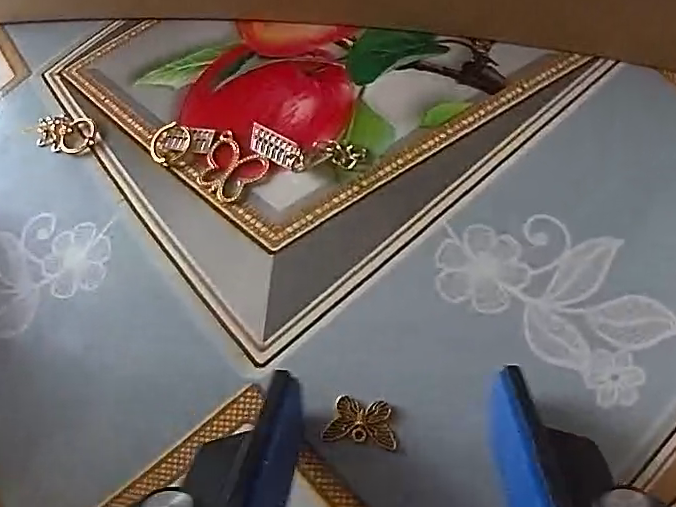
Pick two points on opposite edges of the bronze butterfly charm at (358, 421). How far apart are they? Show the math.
True size ≈ 1.5 cm
Opposite edges: (332, 417), (395, 427)
Size in the image = sqrt((395 - 332)^2 + (427 - 417)^2) = 64 px
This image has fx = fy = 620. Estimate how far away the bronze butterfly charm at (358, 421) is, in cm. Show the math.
Distance from the camera = focal length * true size / size in the image = 620 * 1.5 / 64 = 14.5 cm
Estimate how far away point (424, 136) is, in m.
0.173
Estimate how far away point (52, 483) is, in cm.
13.1
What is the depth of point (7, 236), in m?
0.164
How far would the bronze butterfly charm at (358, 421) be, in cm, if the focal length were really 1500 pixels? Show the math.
Distance from the camera = focal length * true size / size in the image = 1500 * 1.5 / 64 = 35.2 cm
